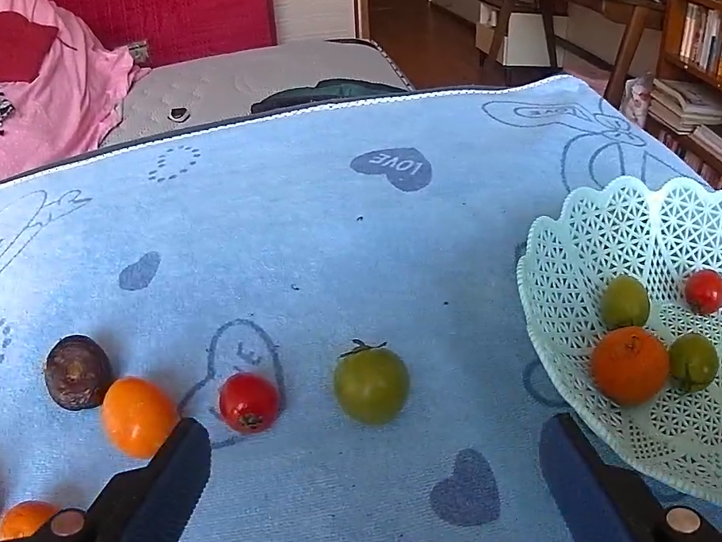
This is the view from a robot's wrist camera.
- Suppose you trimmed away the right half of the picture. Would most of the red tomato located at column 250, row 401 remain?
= yes
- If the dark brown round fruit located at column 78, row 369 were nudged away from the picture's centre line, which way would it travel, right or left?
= left
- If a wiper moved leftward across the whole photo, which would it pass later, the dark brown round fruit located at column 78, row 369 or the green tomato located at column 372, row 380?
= the dark brown round fruit
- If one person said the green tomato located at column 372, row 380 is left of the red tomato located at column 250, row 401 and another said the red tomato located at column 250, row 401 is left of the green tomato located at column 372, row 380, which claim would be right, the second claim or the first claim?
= the second claim
